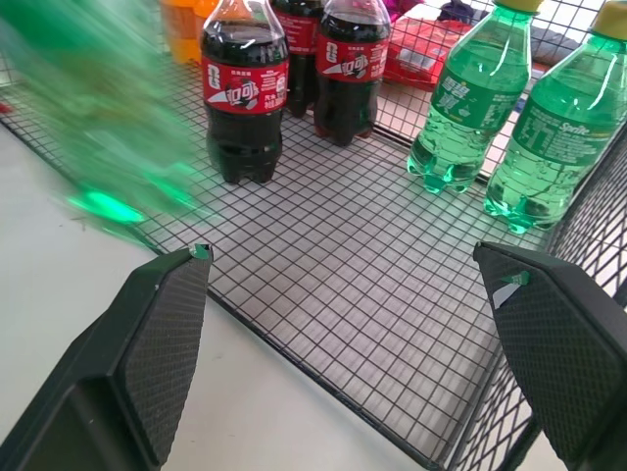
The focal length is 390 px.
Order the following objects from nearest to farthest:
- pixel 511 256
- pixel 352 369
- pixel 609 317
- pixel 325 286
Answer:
pixel 609 317 < pixel 511 256 < pixel 352 369 < pixel 325 286

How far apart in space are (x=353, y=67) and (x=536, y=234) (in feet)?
0.677

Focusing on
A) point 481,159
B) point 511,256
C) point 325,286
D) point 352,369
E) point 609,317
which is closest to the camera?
point 609,317

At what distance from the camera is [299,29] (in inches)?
13.60

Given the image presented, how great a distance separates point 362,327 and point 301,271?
0.056 metres

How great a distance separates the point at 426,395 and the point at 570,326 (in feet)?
0.544

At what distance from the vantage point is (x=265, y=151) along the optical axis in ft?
1.005

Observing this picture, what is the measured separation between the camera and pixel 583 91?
0.243 m

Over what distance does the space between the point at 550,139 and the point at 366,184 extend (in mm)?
144

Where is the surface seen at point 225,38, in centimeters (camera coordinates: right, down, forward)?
(-5.4, -12.7, 25.0)

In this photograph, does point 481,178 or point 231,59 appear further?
point 481,178

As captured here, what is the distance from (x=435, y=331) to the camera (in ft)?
0.802

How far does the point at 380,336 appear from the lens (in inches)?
9.30

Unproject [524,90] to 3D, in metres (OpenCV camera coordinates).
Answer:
(0.164, -0.109, 0.294)

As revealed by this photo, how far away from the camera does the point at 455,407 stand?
209mm

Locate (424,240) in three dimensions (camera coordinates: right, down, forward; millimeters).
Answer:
(91, 5, 305)

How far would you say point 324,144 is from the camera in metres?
0.390

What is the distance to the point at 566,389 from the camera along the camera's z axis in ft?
0.219

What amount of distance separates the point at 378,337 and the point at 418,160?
0.552 feet

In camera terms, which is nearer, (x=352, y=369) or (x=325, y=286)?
(x=352, y=369)

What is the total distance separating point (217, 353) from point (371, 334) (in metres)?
0.092

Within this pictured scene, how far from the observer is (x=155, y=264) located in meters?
0.080

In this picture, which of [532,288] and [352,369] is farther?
[352,369]
